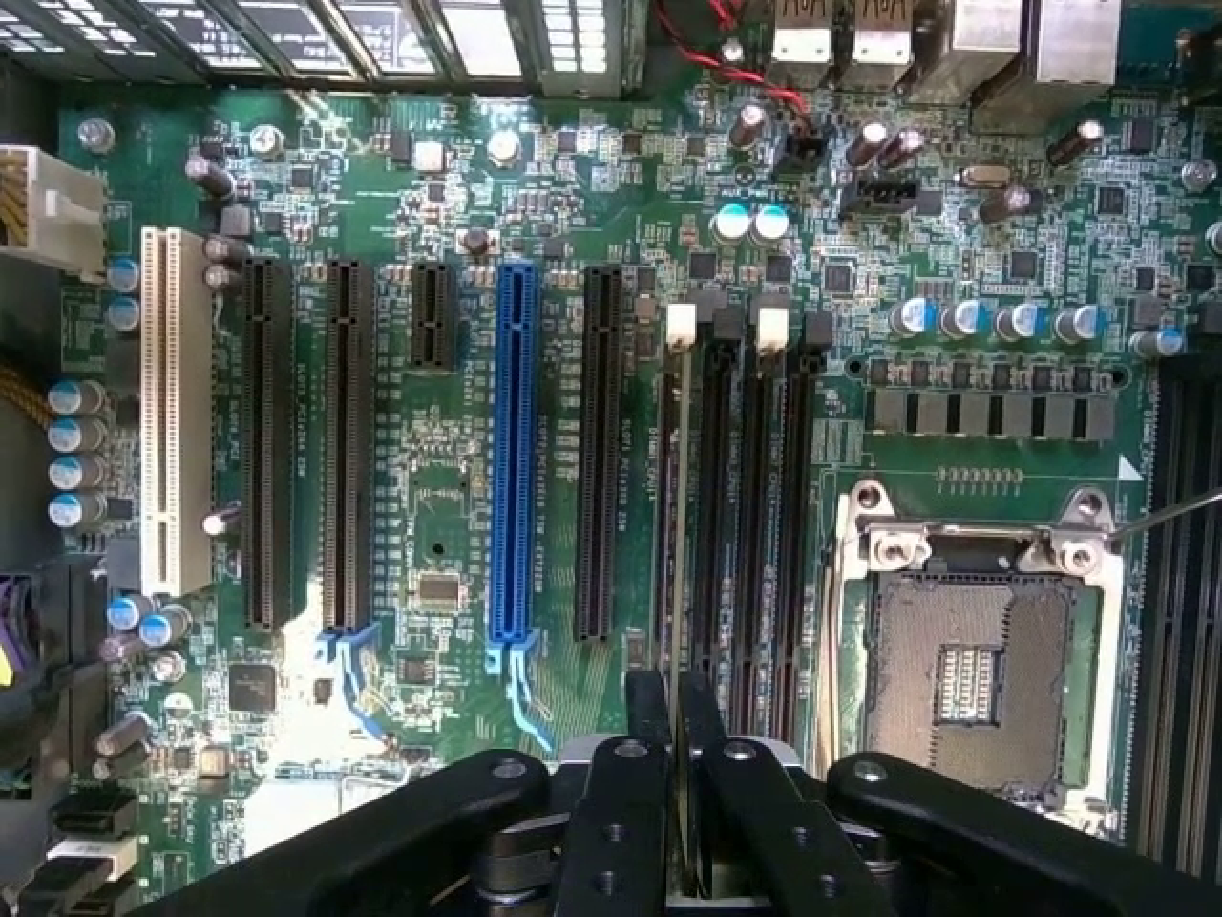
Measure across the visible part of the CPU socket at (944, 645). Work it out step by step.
True size ≈ 7.8 cm
Endpoints: (822, 637), (1117, 657)
Size in pixels = √((1117 - 822)² + (657 - 637)²) = 296 px
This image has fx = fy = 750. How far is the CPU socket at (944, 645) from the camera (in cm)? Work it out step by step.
Distance = focal length × true size / size in pixels = 750 × 7.8 / 296 = 19.8 cm
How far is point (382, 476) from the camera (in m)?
0.190
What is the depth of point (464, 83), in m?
0.180
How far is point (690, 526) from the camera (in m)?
0.188
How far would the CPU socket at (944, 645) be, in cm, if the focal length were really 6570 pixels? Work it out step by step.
Distance = focal length × true size / size in pixels = 6570 × 7.8 / 296 = 173.1 cm
